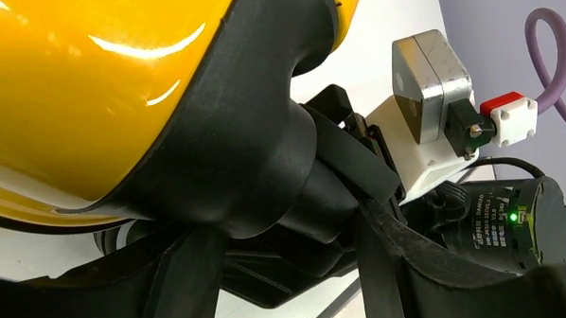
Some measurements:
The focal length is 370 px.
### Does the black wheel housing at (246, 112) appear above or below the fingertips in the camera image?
above

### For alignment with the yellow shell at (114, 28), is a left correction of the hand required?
yes

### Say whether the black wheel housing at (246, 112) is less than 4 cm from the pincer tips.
no

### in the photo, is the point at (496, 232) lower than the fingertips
yes

